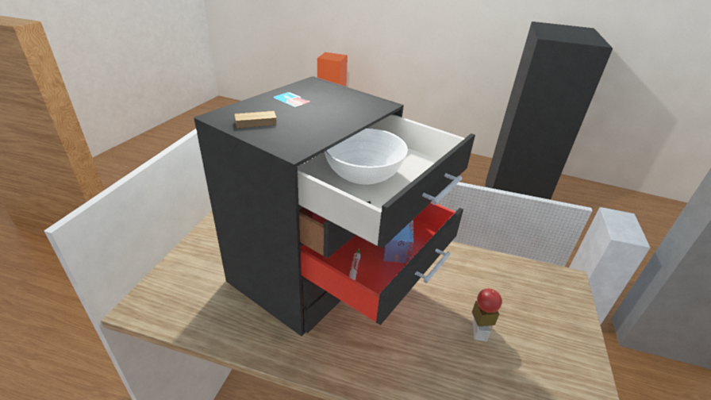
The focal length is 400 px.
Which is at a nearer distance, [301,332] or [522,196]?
[301,332]

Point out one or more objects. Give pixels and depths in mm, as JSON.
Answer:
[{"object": "card", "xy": [291, 99], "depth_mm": 1042}, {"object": "block", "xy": [255, 119], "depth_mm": 892}, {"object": "marker", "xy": [355, 265], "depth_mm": 984}, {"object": "bowl", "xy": [367, 155], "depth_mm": 1000}]

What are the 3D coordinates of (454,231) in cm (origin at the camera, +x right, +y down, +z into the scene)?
(26.8, 8.5, 108.1)

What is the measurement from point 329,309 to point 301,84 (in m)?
0.652

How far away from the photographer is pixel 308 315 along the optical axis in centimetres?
104.9

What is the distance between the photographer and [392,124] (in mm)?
1076

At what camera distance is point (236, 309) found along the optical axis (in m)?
1.155

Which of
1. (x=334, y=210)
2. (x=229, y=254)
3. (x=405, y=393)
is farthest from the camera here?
(x=229, y=254)

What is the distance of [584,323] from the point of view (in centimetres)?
117.9

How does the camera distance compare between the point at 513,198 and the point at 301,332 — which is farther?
the point at 513,198

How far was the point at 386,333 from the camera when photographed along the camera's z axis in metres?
1.113

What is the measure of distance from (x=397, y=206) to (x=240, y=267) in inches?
23.44

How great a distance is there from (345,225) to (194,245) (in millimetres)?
791

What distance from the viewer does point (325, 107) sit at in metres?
1.013

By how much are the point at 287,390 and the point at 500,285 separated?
1214 millimetres

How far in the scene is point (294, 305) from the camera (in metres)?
1.033

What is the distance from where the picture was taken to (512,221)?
61.81 inches

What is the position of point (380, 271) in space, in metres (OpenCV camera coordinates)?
(0.063, 0.178, 0.996)
